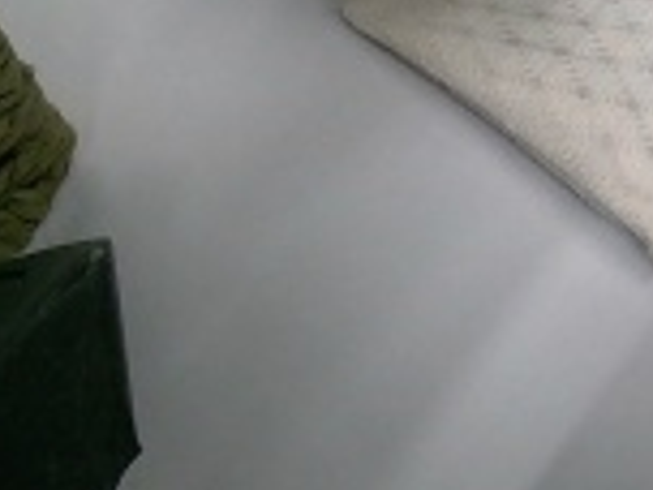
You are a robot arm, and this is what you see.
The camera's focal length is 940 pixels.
The spot at [268, 474] sits 12.9 centimetres from the camera.
Measured point to point, the spot at [148, 148] and the spot at [534, 195] are 5.7 centimetres apart.
From the spot at [388, 466] to the spot at [307, 324] it is 2.3 centimetres.
The range from the camera to the spot at [186, 294] is 13.5 centimetres.
The distance between the camera and the spot at [388, 466] comes out to 12.9 centimetres.
The z-distance from the camera to the spot at [148, 148] is 14.1 centimetres.
As far as I can tell, the spot at [534, 195] is 13.8 centimetres from the camera.
The distance between the camera and the spot at [410, 346] comes out to 13.3 centimetres.
